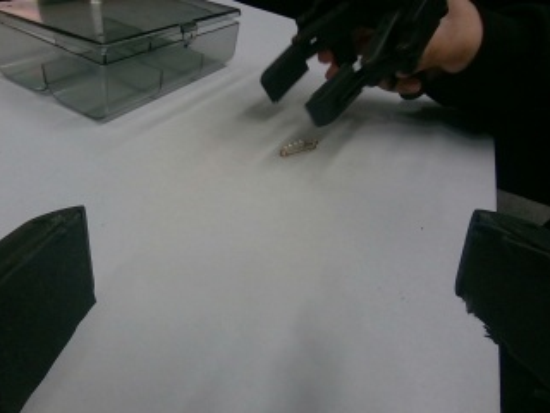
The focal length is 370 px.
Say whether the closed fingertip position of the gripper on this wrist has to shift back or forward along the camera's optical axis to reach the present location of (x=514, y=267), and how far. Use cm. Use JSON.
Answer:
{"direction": "back", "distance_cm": 4.2}

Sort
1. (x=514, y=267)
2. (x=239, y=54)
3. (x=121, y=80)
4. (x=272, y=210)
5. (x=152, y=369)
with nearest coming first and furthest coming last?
(x=514, y=267) < (x=152, y=369) < (x=272, y=210) < (x=121, y=80) < (x=239, y=54)

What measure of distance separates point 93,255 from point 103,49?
14.5cm

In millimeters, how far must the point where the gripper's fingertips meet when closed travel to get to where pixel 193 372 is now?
70

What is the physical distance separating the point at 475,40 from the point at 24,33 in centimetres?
33.2

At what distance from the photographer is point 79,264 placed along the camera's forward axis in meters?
0.079

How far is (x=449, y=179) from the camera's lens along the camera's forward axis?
11.82 inches

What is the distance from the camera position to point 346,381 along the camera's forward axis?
0.506 feet

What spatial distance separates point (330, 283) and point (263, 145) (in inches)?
5.06

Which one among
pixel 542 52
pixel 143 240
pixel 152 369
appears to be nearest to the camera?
pixel 152 369

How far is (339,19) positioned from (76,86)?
0.199 metres

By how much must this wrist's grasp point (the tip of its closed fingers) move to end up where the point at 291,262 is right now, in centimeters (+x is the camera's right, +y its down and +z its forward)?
(1.0, 2.2, 8.3)

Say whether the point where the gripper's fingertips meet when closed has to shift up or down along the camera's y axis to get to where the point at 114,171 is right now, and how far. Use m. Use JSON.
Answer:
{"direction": "up", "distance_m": 0.029}

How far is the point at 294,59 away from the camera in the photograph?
0.978 feet

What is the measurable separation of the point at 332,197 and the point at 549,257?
185mm

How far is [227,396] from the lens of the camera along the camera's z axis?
0.453ft

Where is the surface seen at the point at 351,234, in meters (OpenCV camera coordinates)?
(0.044, 0.017, 0.224)

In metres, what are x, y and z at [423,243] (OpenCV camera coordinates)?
(0.088, 0.022, 0.233)

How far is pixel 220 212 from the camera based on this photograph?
0.704 feet

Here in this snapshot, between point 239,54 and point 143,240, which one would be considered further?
point 239,54

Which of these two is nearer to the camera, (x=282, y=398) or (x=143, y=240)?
(x=282, y=398)

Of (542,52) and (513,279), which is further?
(542,52)

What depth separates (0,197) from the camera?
18.6cm

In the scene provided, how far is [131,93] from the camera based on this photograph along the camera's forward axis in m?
0.277

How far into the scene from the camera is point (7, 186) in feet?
0.632

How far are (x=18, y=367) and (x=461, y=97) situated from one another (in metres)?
0.366

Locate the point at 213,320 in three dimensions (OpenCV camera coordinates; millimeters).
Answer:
(-27, 50, 160)
